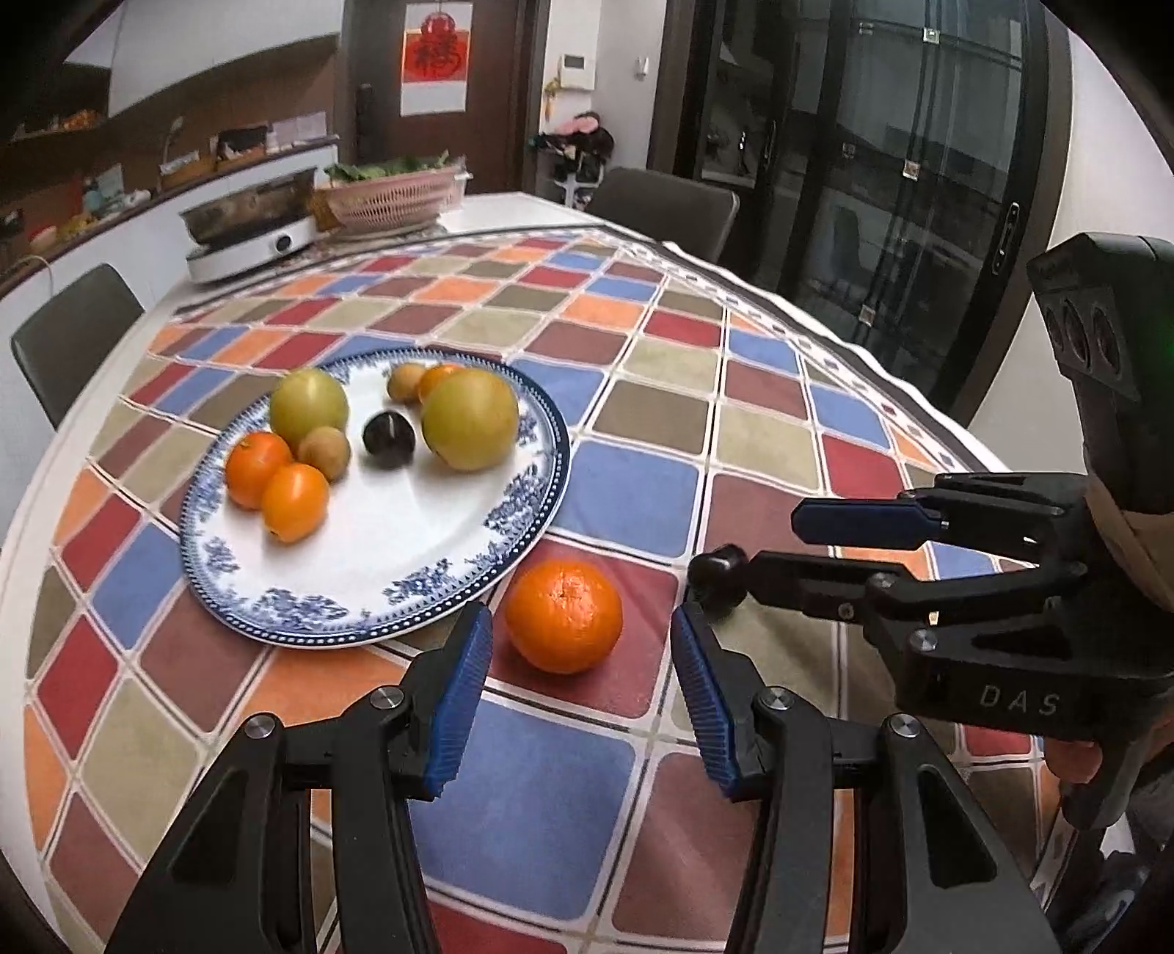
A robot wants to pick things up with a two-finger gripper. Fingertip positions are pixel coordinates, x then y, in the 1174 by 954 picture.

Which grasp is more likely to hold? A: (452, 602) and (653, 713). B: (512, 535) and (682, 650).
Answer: A

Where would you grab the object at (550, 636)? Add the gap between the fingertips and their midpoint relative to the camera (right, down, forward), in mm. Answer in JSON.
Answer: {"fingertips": [[481, 625], [647, 643]], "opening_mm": 61, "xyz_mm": [-6, 49, 158]}

